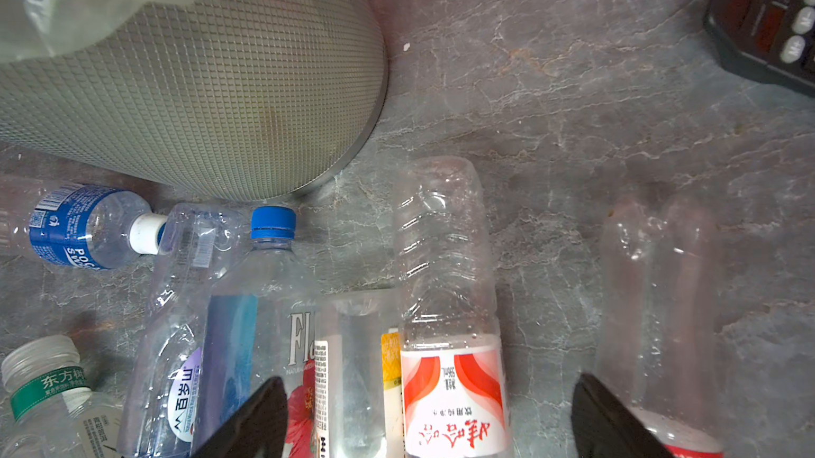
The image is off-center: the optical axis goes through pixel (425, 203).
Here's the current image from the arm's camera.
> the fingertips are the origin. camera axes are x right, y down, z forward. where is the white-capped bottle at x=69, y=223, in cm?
[-26.8, -3.2, 17.2]
